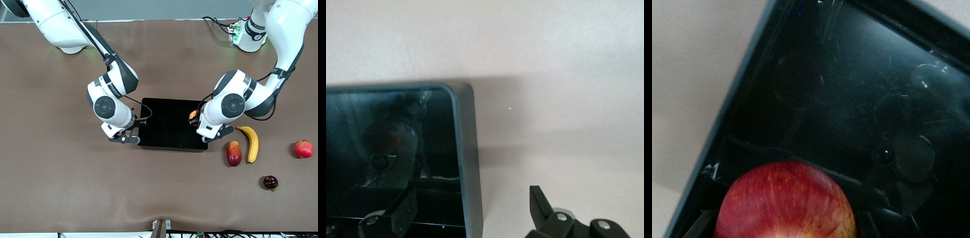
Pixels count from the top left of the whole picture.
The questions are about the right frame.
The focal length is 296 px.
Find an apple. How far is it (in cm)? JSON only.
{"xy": [785, 233], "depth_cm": 13.0}
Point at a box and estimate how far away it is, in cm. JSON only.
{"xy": [879, 110], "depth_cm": 27.7}
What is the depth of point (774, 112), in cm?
27.7
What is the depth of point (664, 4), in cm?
23.9
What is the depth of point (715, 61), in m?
0.258
